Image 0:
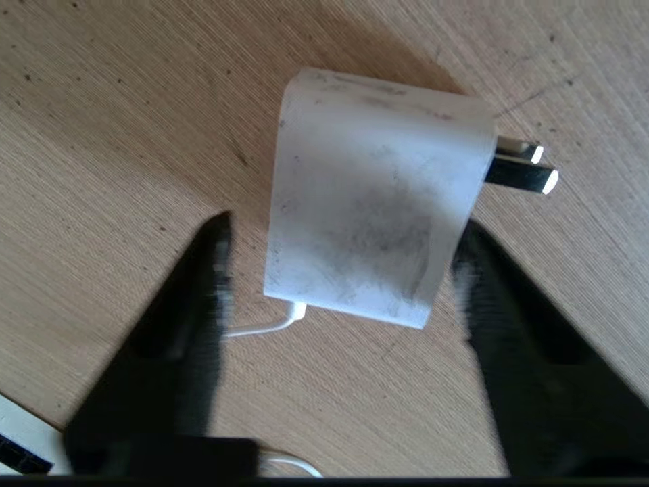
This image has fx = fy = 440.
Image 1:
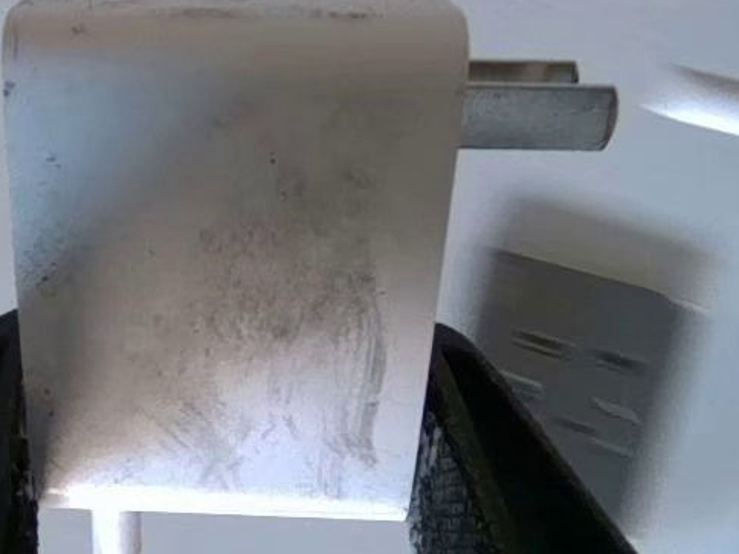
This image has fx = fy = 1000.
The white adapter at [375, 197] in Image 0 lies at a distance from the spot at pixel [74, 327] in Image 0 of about 143 millimetres.
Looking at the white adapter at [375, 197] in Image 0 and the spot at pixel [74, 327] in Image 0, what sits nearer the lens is the white adapter at [375, 197] in Image 0.
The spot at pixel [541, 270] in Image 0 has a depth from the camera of 137 millimetres.
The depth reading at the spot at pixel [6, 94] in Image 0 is 122 millimetres.
